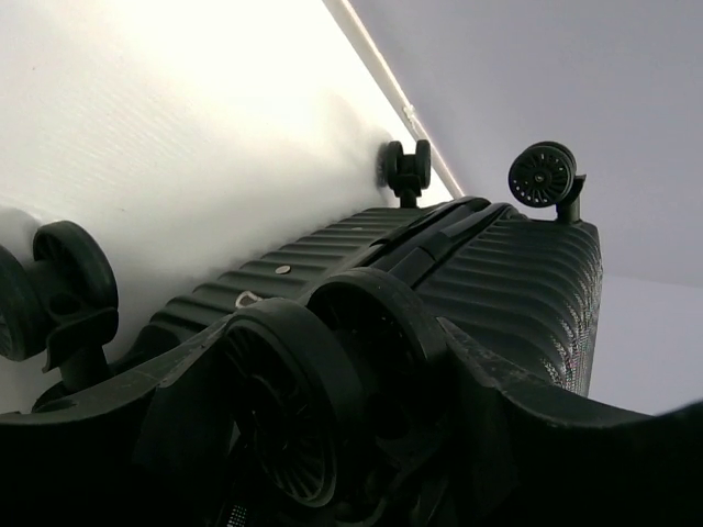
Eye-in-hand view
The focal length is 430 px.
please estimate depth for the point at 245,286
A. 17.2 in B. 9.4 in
B
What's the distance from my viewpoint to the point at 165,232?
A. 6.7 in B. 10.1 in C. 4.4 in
B
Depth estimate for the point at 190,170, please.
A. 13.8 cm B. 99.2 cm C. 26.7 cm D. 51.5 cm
C
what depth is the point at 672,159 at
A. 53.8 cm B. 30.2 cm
A
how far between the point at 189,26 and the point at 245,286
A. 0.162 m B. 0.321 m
A
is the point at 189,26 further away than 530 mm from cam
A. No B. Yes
A
